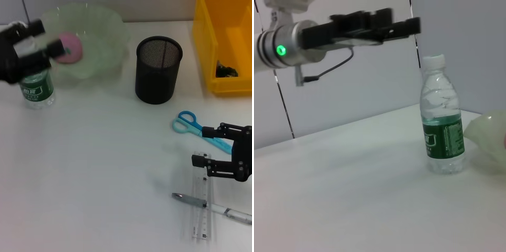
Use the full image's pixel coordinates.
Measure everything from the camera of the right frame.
- What's the depth to the bottle at pixel column 443, row 126?
- 46 cm.
- How do the plate at pixel column 490, row 142 and the spot at pixel column 462, row 234 compare, which is closer to the camera?
- The spot at pixel column 462, row 234.
- Is the spot at pixel column 330, row 13 more in the foreground than the spot at pixel column 383, row 217?
- No.
- Estimate the distance from the camera to the spot at pixel column 363, row 84.
- 91 cm.
- In terms of depth, which comes first from the camera: the spot at pixel column 277, row 120 or the spot at pixel column 327, row 203?
- The spot at pixel column 327, row 203.
- Give me the depth of the spot at pixel column 290, row 199.
- 51 cm.
- Please give distance of the plate at pixel column 490, row 142 from the spot at pixel column 462, row 234.
- 22 cm.
